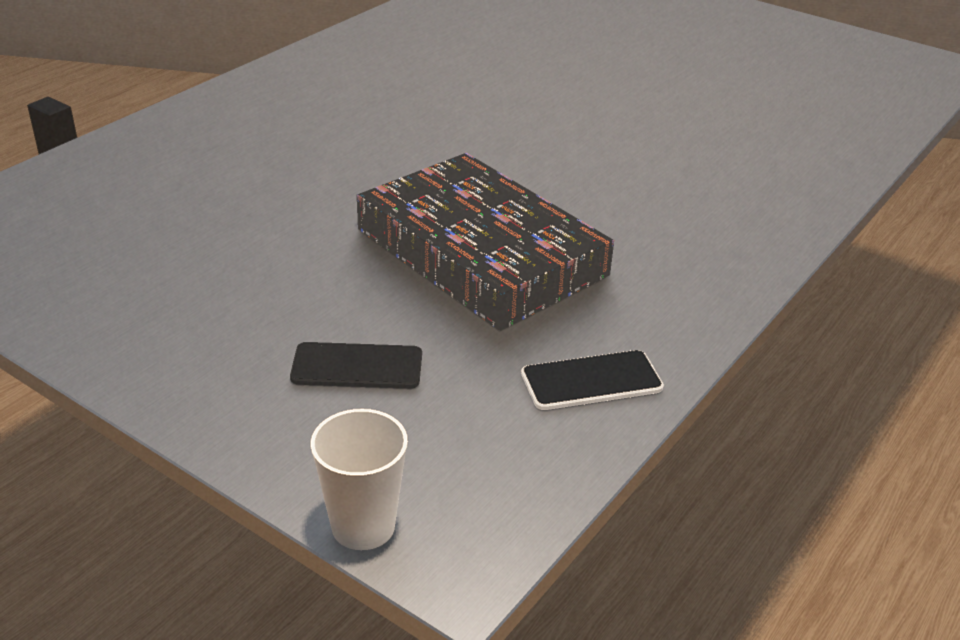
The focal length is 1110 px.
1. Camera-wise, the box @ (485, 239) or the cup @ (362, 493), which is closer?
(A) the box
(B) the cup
(B) the cup
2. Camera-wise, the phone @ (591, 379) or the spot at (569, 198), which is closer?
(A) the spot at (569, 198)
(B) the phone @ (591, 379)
(B) the phone @ (591, 379)
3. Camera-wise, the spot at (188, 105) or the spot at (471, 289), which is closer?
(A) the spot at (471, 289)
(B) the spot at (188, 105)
(A) the spot at (471, 289)
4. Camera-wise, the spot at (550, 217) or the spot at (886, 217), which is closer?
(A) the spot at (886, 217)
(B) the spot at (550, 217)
(B) the spot at (550, 217)
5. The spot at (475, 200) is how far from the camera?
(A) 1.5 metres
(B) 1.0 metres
(A) 1.5 metres
